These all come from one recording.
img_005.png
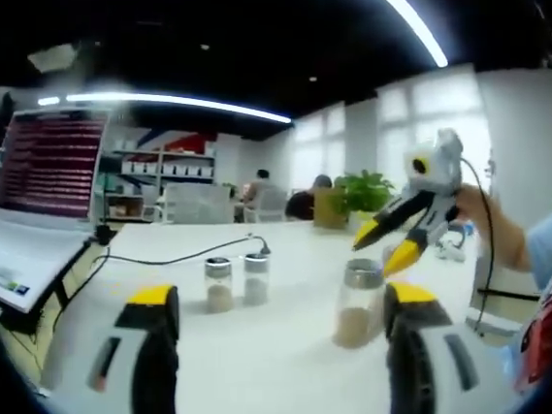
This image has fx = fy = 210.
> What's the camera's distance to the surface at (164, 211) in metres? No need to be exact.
2.1 metres
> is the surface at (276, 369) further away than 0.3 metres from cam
no
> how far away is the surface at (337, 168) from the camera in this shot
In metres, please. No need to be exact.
3.4 metres
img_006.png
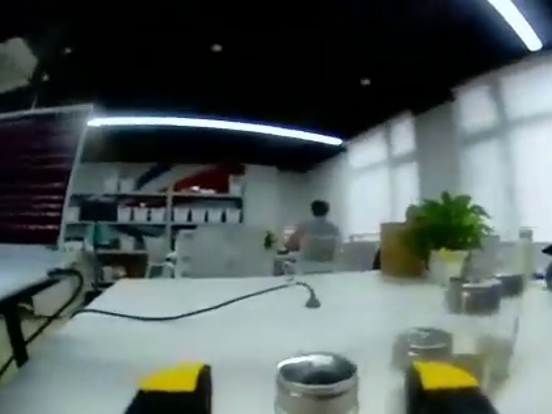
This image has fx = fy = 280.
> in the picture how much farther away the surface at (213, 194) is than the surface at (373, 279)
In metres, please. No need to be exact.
4.1 metres
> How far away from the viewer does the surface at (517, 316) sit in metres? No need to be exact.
0.2 metres
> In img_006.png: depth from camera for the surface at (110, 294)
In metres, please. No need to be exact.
0.7 metres
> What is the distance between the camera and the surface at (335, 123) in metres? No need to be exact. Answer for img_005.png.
3.4 metres
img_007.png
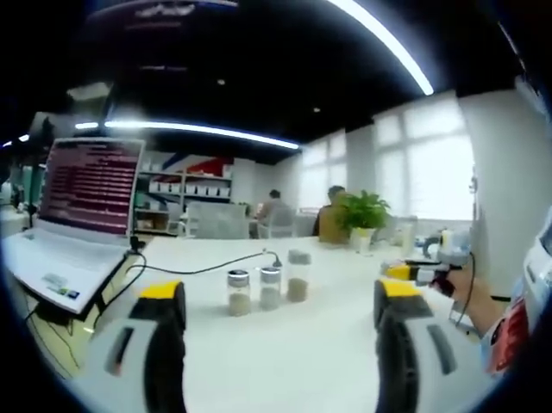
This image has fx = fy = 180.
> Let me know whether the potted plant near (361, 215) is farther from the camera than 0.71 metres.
yes
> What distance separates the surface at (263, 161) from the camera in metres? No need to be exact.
5.8 metres
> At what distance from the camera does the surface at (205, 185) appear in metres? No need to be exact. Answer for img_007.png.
4.8 metres
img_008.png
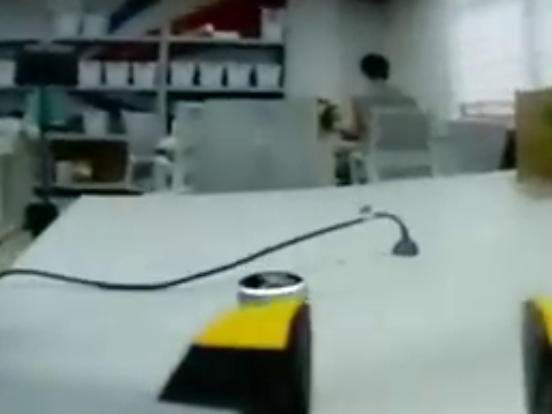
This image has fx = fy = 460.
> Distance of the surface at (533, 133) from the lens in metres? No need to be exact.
1.0 metres
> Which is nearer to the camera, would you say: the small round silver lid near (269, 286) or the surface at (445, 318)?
the small round silver lid near (269, 286)
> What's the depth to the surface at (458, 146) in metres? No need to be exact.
2.3 metres
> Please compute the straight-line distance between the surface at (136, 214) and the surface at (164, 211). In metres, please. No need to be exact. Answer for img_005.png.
2.9 metres
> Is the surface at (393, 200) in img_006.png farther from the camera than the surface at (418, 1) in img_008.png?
no
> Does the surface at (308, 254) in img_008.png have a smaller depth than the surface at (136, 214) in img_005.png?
yes
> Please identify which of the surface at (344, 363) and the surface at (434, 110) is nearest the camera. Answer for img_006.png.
the surface at (344, 363)
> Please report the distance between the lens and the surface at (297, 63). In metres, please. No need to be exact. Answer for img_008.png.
5.1 metres
